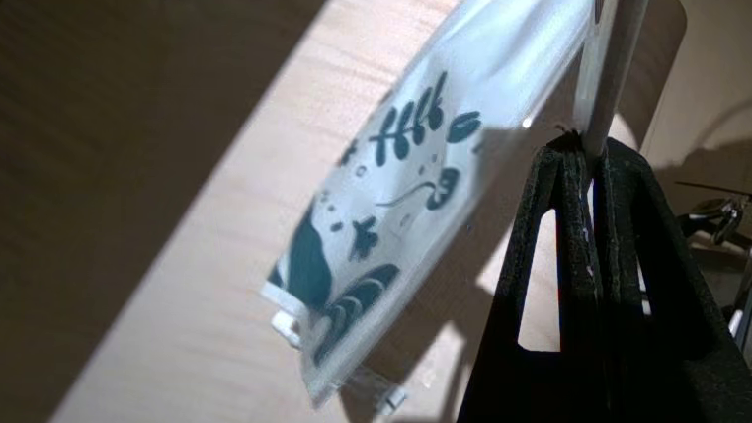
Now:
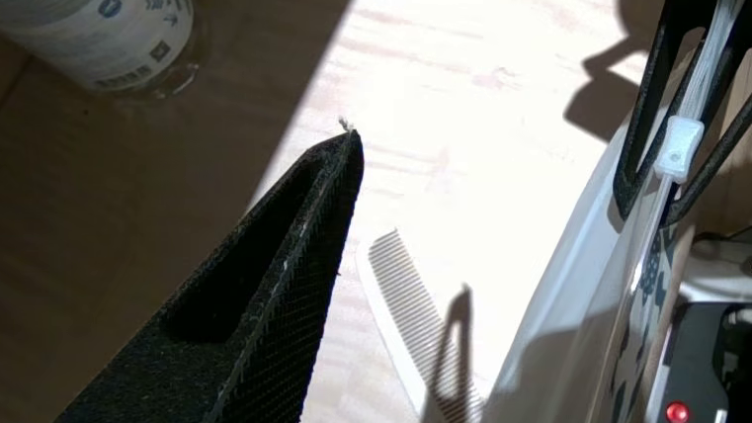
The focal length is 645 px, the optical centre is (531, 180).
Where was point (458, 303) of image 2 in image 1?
hidden
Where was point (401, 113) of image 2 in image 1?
[403, 41]
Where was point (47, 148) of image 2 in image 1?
[69, 21]
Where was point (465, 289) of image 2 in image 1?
hidden
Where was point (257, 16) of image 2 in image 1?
out of view
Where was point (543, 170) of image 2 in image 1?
hidden
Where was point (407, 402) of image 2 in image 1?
hidden
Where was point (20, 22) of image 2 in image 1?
out of view
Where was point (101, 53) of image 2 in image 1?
out of view
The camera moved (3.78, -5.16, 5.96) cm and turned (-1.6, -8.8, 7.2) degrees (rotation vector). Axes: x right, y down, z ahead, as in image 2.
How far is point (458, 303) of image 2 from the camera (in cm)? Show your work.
Same point in image 1: hidden, so can't triangulate
Depth by eye ≈ 29.3 cm
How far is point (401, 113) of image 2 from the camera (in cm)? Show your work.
Same point in image 1: (403, 41)
Lens distortion: small
Corrected for the turn = (403, 41) rotated by (1.6, 8.8, -7.2) degrees = (486, 36)
Shift in x = 486 - 401 = 85 px
Pixels from centre = 486 - 531 = -45 px
Depth = (focal length * move right - pixels from centre * move ahead) / shift = (645 * 3.78 - (-45) * 5.96) / 85 = (2438.1 - (-268.2)) / 85 = 2706.3 / 85 = 31.8 cm
